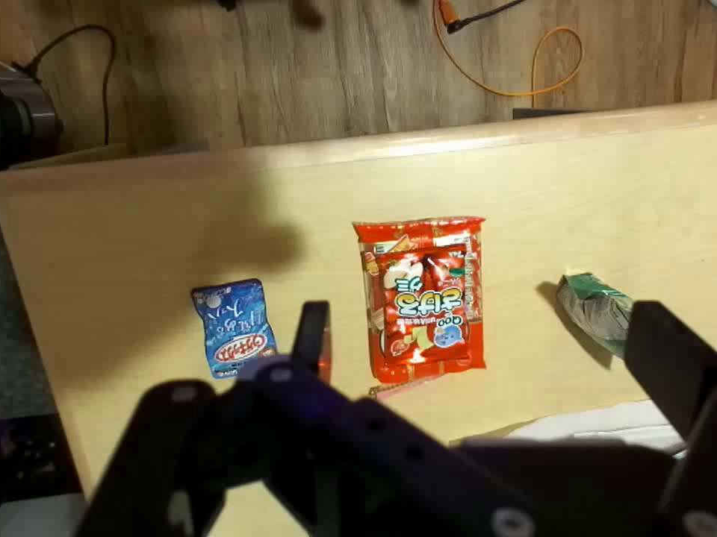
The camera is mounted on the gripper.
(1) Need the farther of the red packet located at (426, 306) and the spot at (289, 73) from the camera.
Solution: the spot at (289, 73)
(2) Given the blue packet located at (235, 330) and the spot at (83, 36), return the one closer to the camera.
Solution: the blue packet located at (235, 330)
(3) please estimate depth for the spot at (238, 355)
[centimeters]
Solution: 67.2 centimeters
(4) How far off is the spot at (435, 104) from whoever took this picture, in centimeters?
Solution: 136.2 centimeters
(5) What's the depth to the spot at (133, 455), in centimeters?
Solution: 9.3 centimeters
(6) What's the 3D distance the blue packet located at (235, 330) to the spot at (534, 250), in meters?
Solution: 0.374 meters
